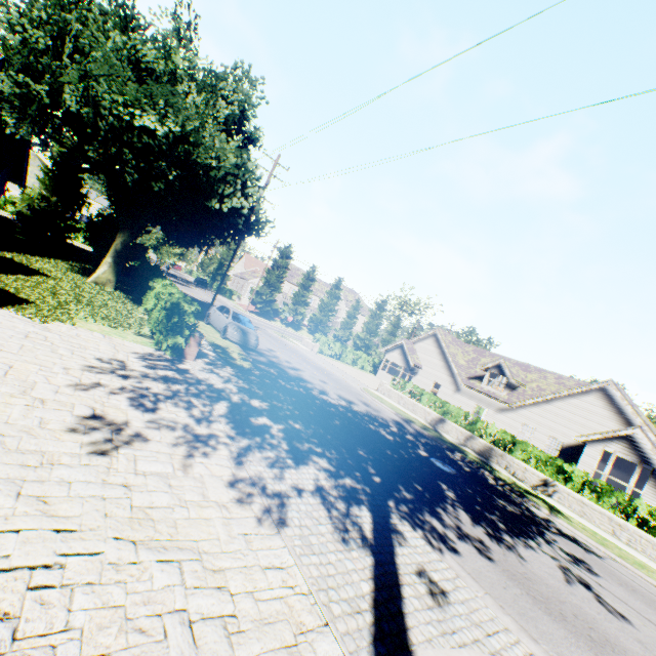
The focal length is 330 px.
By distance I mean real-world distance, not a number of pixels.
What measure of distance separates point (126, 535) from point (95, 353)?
6.09m

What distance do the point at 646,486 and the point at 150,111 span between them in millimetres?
31231

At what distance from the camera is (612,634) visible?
603 cm

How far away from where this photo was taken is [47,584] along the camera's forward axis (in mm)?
2812

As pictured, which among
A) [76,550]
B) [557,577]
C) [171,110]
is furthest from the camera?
[171,110]

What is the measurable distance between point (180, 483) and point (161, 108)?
46.8 ft

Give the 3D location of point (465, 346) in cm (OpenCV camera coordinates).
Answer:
(1564, 215, 3722)

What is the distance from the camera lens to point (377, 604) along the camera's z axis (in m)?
4.18

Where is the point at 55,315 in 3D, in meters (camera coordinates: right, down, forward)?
(-7.91, -0.37, 9.54)

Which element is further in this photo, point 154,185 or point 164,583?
point 154,185

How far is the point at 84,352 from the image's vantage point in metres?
7.98

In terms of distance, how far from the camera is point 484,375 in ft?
103

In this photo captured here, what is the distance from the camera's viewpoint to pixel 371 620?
154 inches

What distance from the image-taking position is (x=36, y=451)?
13.8 ft

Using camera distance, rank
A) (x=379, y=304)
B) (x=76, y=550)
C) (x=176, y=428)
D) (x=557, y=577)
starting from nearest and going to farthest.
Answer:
(x=76, y=550) < (x=176, y=428) < (x=557, y=577) < (x=379, y=304)

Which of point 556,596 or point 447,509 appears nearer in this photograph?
point 556,596

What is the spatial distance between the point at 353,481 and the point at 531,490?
39.4 ft

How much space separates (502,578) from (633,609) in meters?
4.29

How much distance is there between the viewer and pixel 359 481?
25.0ft

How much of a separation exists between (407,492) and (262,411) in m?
4.37

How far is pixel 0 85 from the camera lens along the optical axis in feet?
37.8

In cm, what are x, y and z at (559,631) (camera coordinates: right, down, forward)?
(380, 499, 539)
